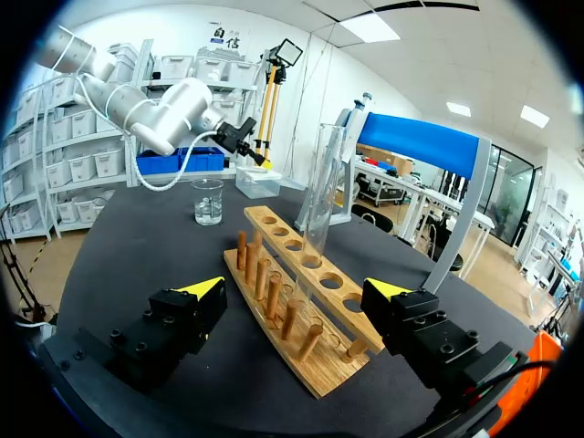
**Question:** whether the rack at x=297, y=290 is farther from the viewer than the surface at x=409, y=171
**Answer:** nope

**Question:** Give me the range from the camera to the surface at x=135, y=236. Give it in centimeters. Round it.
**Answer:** 27 cm

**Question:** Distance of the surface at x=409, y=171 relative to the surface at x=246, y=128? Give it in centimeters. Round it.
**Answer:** 363 cm

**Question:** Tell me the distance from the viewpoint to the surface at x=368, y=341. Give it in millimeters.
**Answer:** 106 mm

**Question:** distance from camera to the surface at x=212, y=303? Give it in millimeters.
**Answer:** 82 mm

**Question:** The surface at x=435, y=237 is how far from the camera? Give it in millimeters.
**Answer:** 995 mm

